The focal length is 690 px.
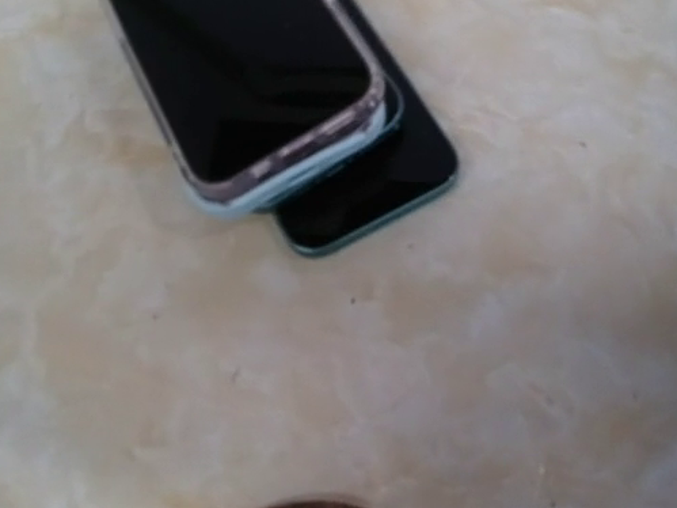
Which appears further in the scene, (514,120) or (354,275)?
(514,120)

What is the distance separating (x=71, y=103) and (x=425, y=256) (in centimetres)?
16.2

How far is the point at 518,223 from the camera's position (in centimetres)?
25.2

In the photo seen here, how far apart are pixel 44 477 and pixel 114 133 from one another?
136mm

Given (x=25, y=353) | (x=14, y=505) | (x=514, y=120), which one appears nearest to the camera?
(x=14, y=505)

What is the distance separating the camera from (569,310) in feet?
0.784

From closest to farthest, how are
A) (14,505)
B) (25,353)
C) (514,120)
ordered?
(14,505), (25,353), (514,120)

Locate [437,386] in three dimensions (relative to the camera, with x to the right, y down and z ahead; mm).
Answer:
(34, 45, 232)

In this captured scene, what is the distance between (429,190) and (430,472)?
99 millimetres

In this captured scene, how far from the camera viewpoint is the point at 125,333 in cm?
24.4

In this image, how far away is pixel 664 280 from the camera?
0.241m

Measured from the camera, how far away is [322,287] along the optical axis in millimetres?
247

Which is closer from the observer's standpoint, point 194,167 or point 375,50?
point 194,167

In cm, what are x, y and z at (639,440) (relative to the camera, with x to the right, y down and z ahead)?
(10.3, 6.4, 22.1)

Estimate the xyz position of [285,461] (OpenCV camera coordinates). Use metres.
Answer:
(-0.018, 0.069, 0.225)

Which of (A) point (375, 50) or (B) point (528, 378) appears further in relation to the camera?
(A) point (375, 50)

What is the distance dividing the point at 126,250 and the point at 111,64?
0.291ft

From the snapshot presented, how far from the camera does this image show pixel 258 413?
0.759 feet

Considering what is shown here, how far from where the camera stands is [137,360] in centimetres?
24.0

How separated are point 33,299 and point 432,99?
0.174 m

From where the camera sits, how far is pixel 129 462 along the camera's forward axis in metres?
0.227

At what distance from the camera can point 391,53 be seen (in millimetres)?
283

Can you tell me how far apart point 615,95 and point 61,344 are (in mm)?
239
